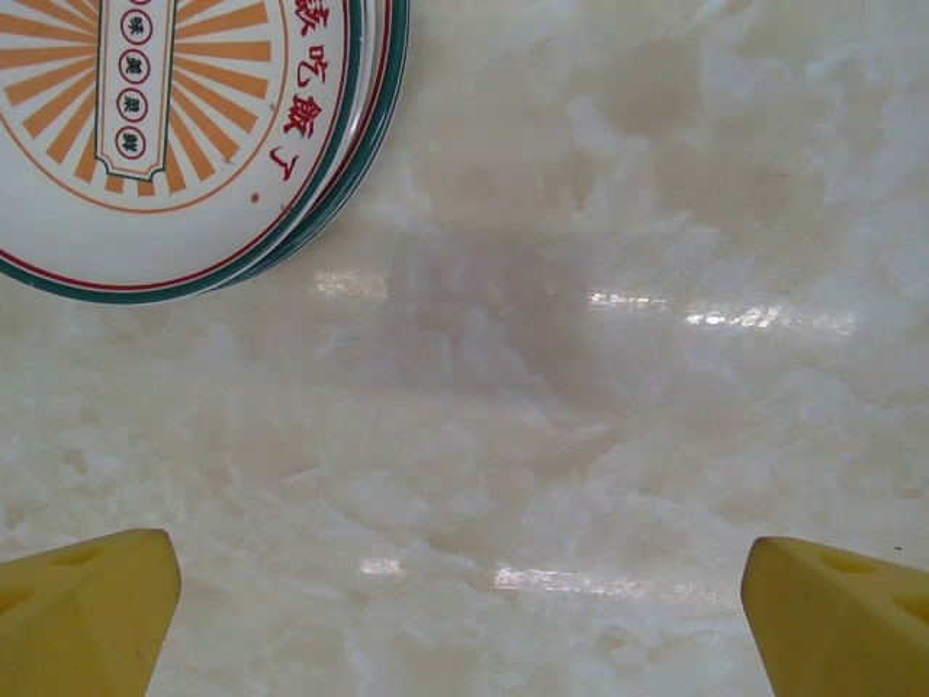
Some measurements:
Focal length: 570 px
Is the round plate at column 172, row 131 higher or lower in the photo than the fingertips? Higher
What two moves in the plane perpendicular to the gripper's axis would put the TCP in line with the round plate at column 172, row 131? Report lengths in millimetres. Left: 101 mm, up: 55 mm
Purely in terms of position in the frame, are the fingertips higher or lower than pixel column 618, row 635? Higher
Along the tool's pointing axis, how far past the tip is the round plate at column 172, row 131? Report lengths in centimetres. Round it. ~14 cm
